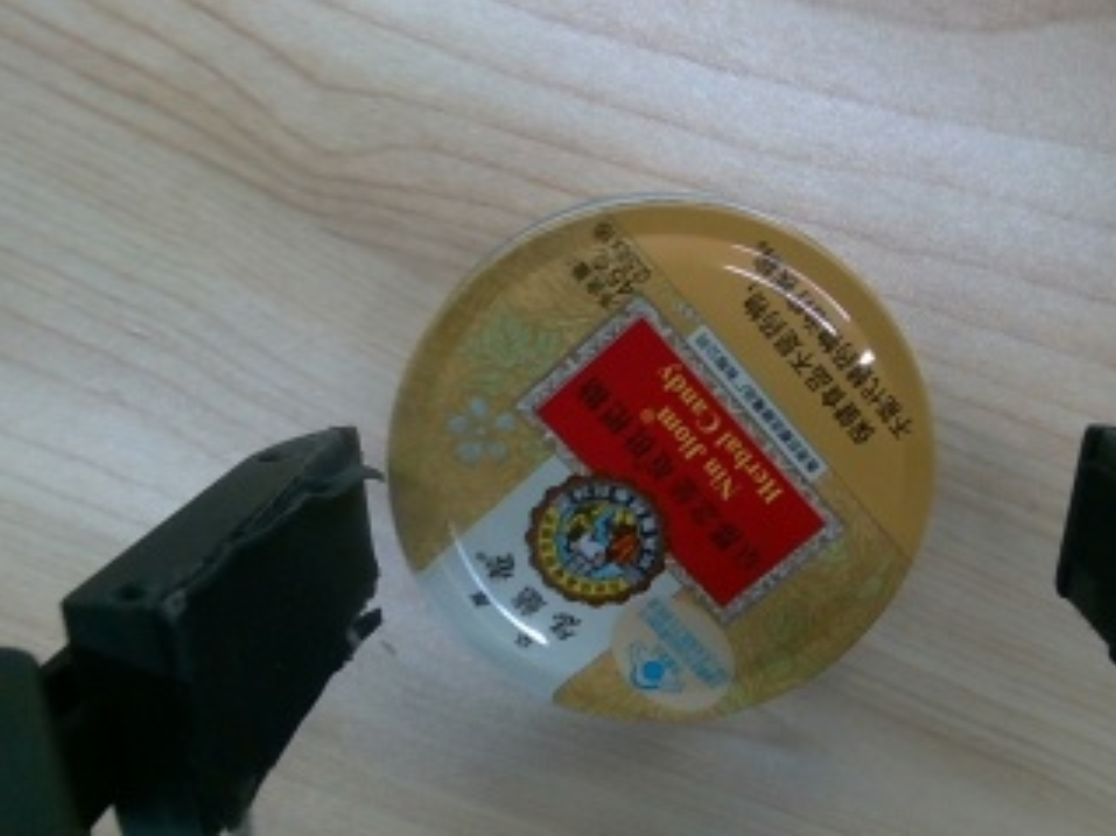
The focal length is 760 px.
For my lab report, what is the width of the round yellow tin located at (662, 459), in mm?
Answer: Probably around 69 mm.
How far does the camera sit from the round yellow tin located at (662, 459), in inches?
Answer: Somewhere near 4 in.
